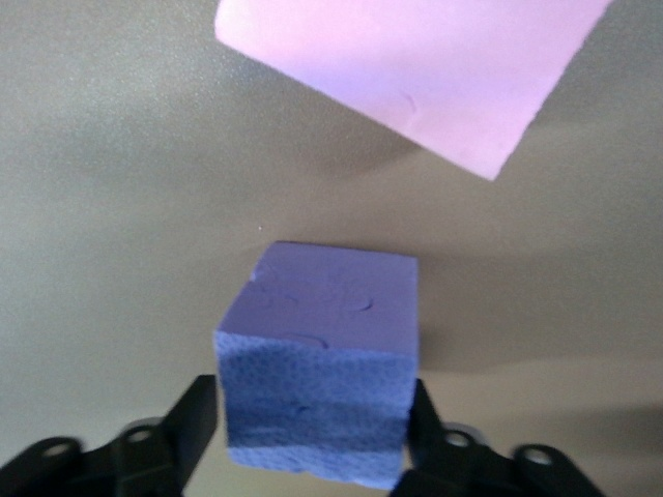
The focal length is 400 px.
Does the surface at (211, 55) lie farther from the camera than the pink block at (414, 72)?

yes

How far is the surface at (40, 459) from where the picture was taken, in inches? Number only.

3.8

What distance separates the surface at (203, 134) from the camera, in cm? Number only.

14.6

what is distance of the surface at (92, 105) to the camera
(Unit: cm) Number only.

14.7

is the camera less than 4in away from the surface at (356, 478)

no

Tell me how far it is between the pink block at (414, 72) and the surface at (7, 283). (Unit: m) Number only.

0.218

